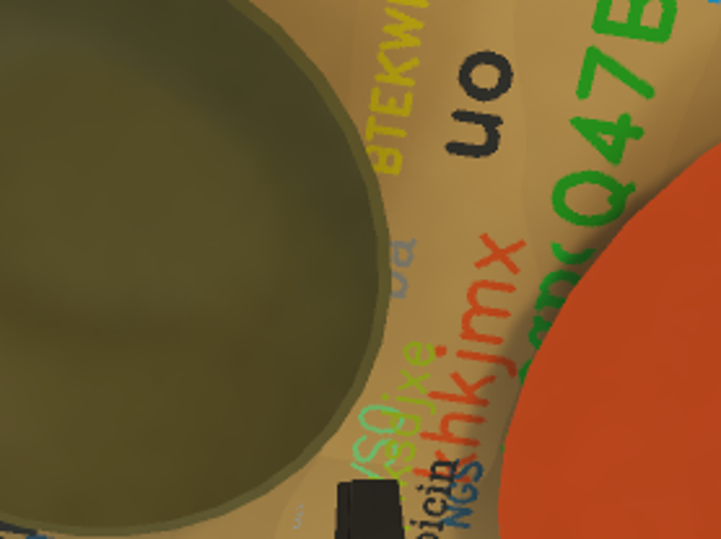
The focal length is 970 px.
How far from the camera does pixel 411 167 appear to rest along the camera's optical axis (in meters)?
0.249

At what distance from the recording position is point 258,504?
29.4 centimetres

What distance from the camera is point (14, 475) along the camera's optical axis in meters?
0.262

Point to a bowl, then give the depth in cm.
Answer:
(58, 226), 25.6 cm

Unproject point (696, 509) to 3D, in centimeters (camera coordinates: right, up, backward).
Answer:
(9.7, -6.9, -28.2)

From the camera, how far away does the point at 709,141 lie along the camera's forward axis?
242mm

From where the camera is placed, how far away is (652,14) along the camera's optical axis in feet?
0.754

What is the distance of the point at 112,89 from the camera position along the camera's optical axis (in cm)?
24.0

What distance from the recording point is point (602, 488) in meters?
0.271

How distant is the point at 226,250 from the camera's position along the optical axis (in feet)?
0.842
